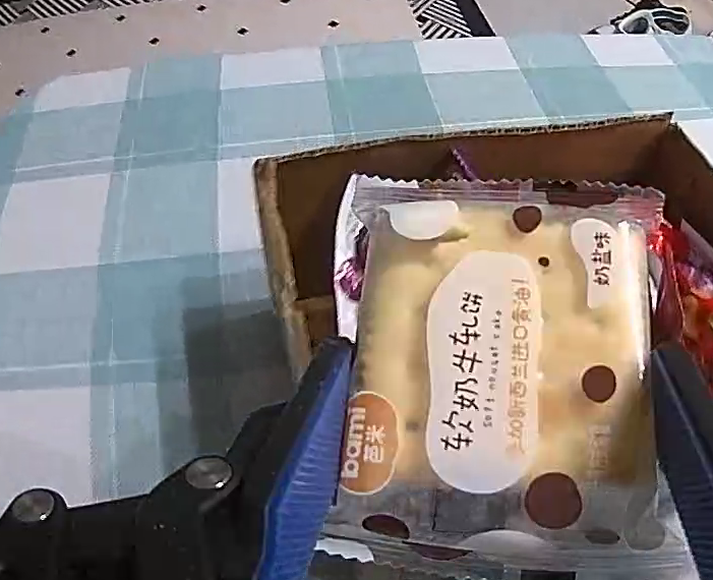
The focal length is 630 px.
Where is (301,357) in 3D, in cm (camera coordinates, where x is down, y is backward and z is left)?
(2.3, -21.9, 2.0)

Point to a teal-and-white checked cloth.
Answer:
(133, 204)

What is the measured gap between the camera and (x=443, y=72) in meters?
0.481

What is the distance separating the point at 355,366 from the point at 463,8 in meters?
1.633

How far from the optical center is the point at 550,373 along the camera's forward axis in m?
0.110

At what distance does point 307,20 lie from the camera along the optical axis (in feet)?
4.842

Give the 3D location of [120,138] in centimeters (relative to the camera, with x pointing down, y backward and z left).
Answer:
(-10.2, -43.4, 17.9)

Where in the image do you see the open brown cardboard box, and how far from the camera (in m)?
(479,146), 0.274 m

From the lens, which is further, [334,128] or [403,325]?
[334,128]

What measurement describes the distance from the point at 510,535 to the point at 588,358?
1.40 inches

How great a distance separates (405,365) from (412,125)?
0.351 metres

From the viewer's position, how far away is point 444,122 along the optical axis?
44.2 cm

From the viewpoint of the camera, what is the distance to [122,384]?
0.321 m

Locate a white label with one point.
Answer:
(511,367)

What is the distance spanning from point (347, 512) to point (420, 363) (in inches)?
1.22

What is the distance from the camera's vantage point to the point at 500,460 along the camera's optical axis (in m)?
0.106

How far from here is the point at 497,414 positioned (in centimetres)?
10.9

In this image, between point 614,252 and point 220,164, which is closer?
point 614,252

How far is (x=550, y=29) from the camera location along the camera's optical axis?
4.970 feet

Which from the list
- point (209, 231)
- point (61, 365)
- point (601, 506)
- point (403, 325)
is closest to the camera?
point (601, 506)
